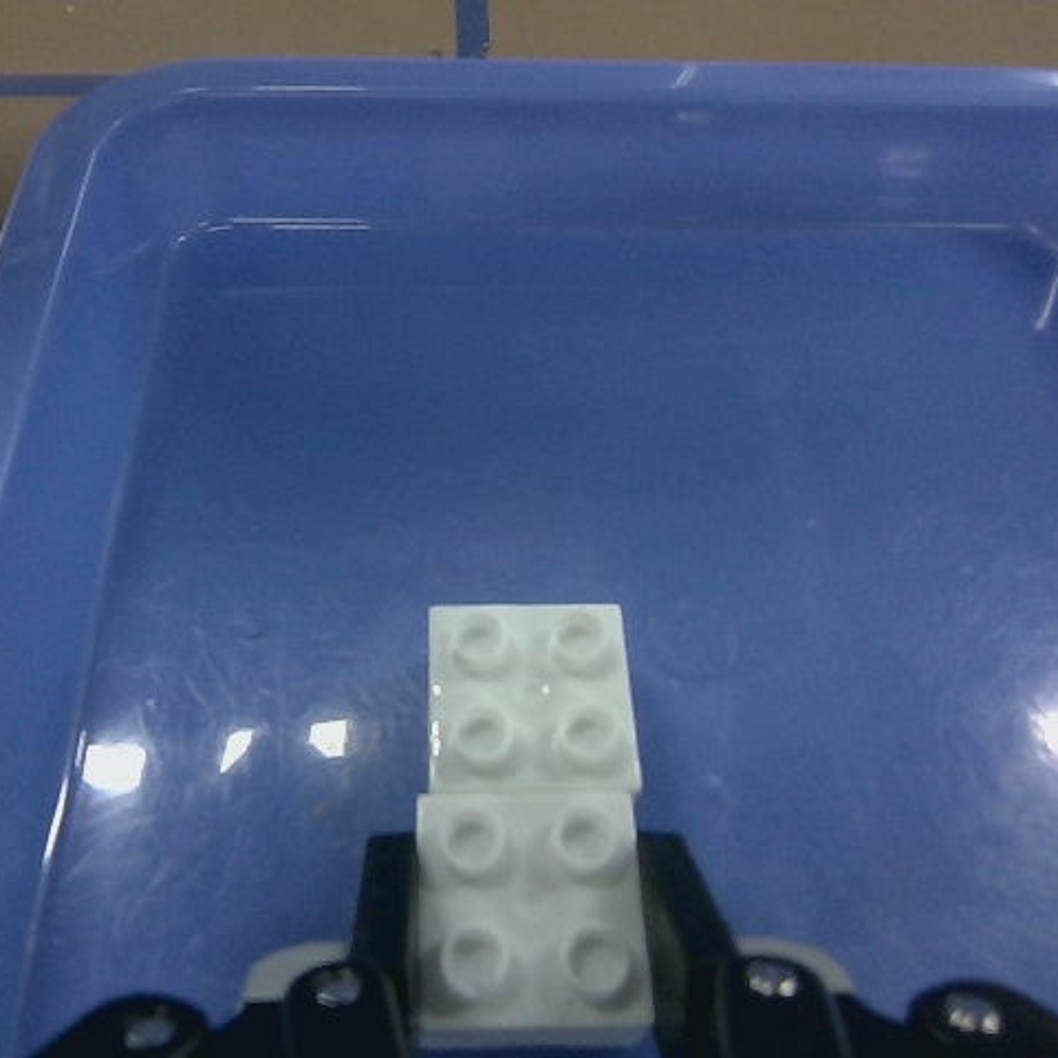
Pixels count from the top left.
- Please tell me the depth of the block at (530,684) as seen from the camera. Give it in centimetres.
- 16.4 centimetres
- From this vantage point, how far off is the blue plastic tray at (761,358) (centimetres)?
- 23.0 centimetres
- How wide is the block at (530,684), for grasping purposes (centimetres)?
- 3.1 centimetres
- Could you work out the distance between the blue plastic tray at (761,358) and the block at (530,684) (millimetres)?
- 108 millimetres
